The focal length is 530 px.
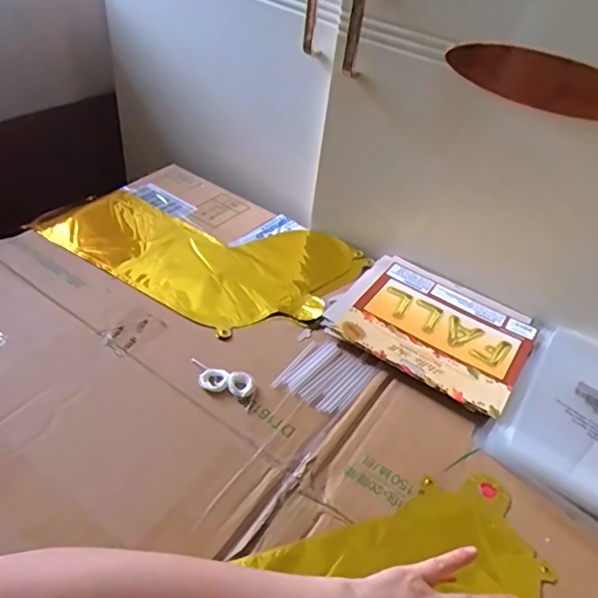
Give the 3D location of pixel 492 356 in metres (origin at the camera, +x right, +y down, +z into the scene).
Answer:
(0.213, 0.064, 0.586)

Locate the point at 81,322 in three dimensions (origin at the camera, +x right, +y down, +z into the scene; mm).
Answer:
(-234, 25, 571)

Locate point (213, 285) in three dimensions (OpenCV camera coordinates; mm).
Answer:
(-104, -16, 645)

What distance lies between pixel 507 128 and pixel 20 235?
2.125 feet

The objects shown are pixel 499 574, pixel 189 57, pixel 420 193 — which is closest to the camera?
pixel 499 574

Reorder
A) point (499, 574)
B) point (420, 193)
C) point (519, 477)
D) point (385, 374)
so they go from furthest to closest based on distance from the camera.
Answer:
point (420, 193), point (385, 374), point (519, 477), point (499, 574)

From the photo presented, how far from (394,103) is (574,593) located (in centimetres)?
54.6

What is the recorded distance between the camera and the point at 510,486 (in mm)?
489

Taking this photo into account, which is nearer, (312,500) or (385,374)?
(312,500)

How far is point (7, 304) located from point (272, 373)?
303mm

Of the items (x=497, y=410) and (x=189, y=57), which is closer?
(x=497, y=410)

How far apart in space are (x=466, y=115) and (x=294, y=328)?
0.358 metres

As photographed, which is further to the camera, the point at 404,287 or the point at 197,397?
the point at 404,287

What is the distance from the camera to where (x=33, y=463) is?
1.501ft

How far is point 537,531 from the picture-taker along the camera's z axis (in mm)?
460

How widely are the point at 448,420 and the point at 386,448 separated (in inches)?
3.00

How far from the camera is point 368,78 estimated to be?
24.78 inches

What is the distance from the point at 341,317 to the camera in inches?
24.10

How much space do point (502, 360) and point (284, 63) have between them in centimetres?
76.2

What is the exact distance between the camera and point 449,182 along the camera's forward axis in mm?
735

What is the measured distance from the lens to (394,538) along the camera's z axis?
17.21 inches

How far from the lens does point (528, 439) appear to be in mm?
509

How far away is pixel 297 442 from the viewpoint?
49.9 centimetres
